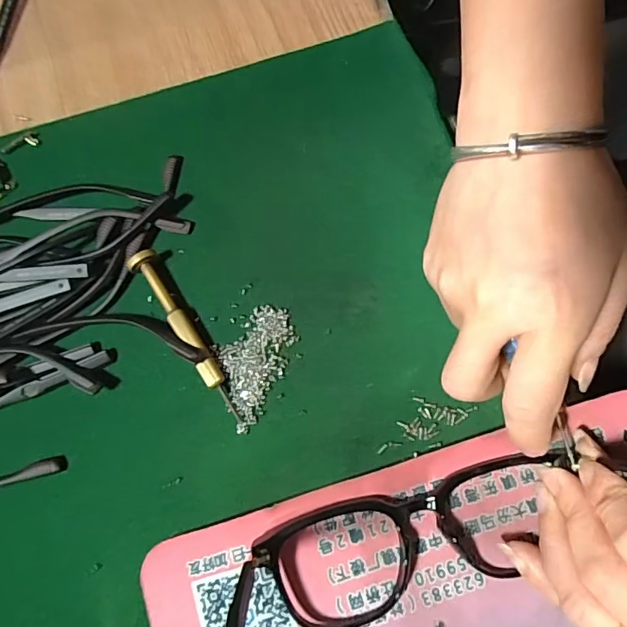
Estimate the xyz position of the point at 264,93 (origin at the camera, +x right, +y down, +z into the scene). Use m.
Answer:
(-0.028, -0.125, 0.277)

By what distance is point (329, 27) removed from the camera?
287mm

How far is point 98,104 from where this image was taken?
0.276 metres

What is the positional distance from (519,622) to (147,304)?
22.0 centimetres

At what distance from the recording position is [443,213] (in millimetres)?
202

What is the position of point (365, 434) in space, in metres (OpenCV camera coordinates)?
(0.024, 0.057, 0.230)

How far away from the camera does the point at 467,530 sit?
0.714ft

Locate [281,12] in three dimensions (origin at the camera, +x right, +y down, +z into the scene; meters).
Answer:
(-0.019, -0.178, 0.289)

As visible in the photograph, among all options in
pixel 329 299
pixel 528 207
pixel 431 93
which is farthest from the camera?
pixel 431 93

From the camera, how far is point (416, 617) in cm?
21.0

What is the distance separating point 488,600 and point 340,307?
0.143 meters

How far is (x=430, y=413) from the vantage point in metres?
0.231

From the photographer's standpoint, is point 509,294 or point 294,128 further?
point 294,128

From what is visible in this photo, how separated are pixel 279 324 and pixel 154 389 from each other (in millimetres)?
68

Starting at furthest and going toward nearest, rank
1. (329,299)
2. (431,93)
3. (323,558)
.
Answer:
(431,93)
(329,299)
(323,558)

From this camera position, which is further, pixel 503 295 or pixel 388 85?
pixel 388 85

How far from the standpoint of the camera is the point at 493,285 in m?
0.177

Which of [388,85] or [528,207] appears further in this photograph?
[388,85]

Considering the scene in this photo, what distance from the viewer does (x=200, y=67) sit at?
0.282 m

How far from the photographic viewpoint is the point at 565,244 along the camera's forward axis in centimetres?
16.7

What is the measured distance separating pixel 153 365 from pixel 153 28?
0.200 meters

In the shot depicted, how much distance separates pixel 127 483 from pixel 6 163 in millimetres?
185

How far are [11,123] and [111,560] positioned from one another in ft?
0.783
